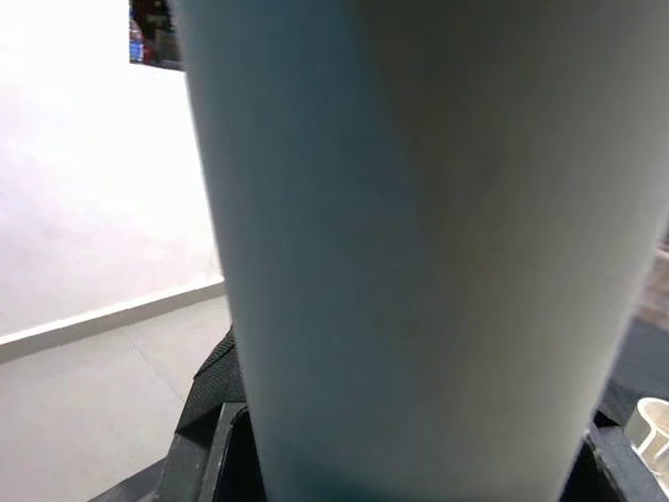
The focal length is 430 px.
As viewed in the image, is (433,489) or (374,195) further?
(433,489)

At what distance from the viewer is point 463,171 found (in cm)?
3.9

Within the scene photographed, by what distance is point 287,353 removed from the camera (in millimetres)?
51

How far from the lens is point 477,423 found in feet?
0.163

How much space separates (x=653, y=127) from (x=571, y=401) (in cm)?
3.2

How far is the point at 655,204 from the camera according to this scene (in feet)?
0.142

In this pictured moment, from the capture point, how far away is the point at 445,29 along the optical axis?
0.118 ft

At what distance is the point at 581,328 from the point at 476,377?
0.012 m

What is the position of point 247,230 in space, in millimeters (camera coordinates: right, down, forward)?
(-10, -2, 49)

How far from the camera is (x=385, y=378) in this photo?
4.8 centimetres

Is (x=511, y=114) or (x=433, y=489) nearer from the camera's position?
(x=511, y=114)

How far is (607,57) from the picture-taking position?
0.122 feet

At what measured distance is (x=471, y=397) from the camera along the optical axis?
0.157 feet

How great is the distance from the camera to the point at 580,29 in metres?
0.036

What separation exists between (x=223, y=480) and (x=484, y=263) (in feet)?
0.155

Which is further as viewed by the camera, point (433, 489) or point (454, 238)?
point (433, 489)

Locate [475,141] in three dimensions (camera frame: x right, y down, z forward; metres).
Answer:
(0.013, -0.010, 0.039)

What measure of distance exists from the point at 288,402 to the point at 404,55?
4.1cm

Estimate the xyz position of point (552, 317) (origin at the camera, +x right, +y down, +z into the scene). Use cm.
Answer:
(2.2, 0.7, 4.4)

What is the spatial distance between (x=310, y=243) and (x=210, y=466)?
0.039 meters
